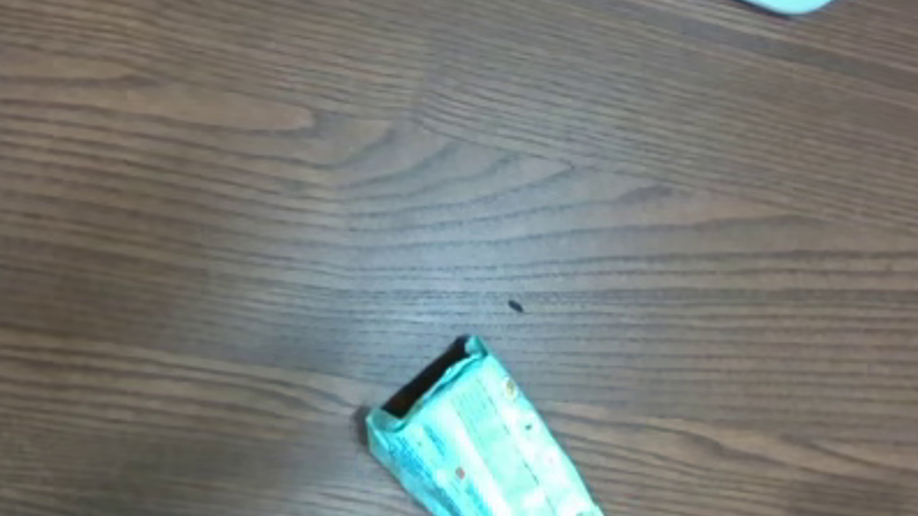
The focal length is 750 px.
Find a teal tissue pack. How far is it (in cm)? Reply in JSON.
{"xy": [461, 440], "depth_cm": 33.6}
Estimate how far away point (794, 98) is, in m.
0.41
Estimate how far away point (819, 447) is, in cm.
40.7
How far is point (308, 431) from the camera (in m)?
0.35
